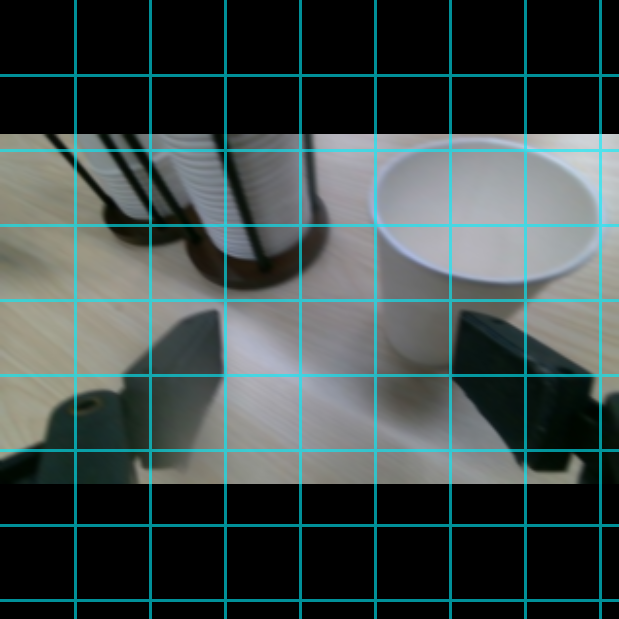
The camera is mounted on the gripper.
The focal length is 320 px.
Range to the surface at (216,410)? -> 6.9 inches
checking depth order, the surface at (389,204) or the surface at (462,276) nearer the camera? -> the surface at (462,276)
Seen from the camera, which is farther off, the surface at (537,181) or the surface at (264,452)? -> the surface at (264,452)
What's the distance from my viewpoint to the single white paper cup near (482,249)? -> 6.1 inches
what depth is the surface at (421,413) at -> 6.3 inches
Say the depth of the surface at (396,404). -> 6.5 inches
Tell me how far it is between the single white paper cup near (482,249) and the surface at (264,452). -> 5.8 inches
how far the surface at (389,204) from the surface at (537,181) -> 2.3 inches
